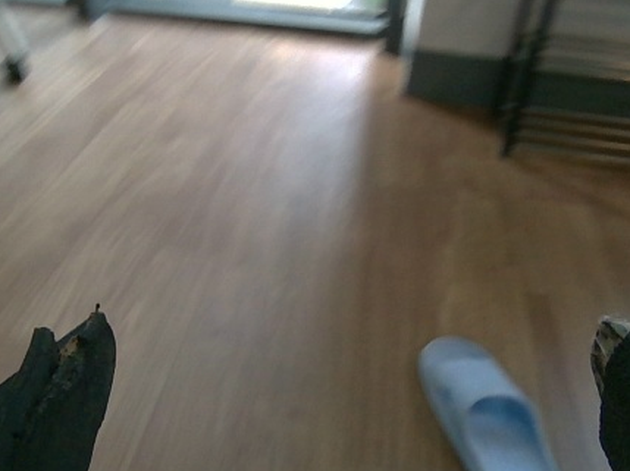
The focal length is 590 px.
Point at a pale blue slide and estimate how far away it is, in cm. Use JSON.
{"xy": [486, 415], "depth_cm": 60.3}
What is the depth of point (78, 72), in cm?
132.2
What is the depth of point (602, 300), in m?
0.77
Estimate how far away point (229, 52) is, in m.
1.44
